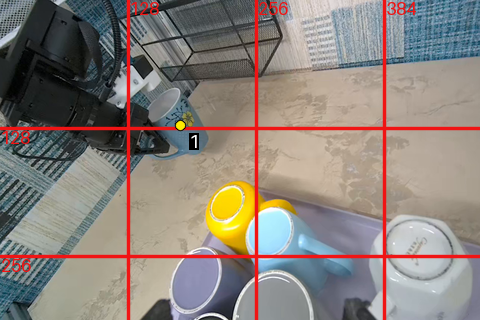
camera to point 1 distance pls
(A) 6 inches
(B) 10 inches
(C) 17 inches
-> (C) 17 inches
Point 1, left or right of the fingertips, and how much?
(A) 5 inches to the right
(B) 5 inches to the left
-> (B) 5 inches to the left
